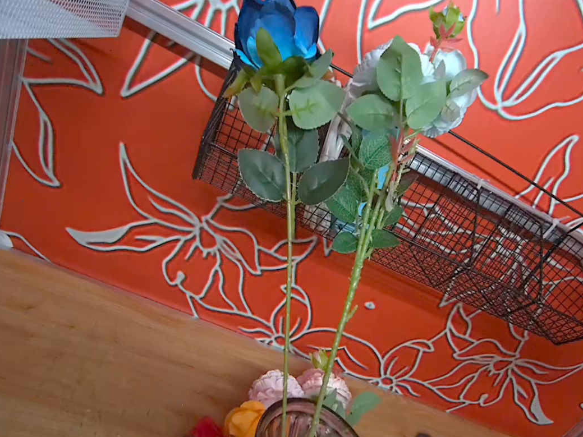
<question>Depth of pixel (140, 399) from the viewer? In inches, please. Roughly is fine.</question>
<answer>19 in.</answer>
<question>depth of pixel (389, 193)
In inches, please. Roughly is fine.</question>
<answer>13 in.</answer>
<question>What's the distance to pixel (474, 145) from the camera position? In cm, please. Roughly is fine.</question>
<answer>56 cm.</answer>
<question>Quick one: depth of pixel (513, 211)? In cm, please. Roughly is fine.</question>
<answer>57 cm.</answer>
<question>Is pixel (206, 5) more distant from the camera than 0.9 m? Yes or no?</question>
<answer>No.</answer>
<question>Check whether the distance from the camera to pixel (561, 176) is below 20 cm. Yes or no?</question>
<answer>No.</answer>
